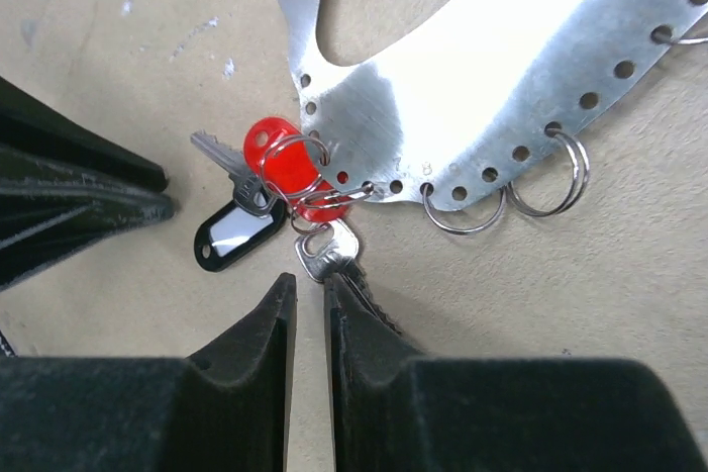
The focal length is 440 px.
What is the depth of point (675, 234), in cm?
10.7
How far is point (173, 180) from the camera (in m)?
0.193
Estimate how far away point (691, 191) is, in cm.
10.5
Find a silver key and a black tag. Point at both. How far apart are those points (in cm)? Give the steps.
Silver key: pixel (254, 201), depth ≈ 16.8 cm
Black tag: pixel (232, 231), depth ≈ 17.4 cm
Difference across the image ≈ 1.5 cm
Depth difference = 17.4 - 16.8 = 0.6 cm
Straight-line distance = √(difference across the image² + depth difference²) = √(1.5² + 0.6²) = 1.6 cm
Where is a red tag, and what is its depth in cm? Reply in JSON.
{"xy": [289, 169], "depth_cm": 15.6}
